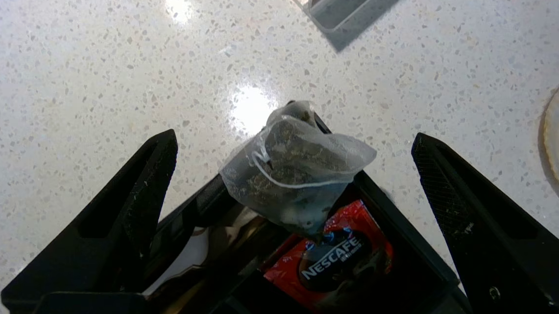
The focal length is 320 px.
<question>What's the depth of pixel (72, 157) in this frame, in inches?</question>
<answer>~9.2 inches</answer>
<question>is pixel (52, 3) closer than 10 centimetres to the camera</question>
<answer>nope</answer>
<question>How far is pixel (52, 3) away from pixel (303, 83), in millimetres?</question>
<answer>~204 millimetres</answer>
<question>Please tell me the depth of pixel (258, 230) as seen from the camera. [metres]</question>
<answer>~0.162 metres</answer>
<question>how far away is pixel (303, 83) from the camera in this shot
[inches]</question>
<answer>~9.3 inches</answer>
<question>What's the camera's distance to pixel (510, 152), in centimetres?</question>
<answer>~23.2 centimetres</answer>
